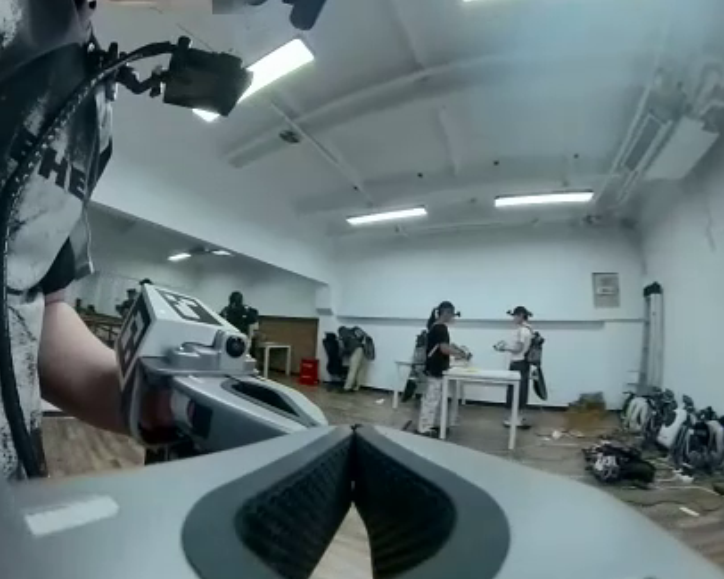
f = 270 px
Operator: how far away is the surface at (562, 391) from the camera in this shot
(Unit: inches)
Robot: 168.4 in.
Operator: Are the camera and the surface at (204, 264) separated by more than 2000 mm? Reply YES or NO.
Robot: YES.
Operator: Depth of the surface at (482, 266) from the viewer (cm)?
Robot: 528.8 cm.
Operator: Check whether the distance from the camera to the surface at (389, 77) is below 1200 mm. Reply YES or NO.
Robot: NO.
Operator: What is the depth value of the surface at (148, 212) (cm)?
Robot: 294.5 cm.
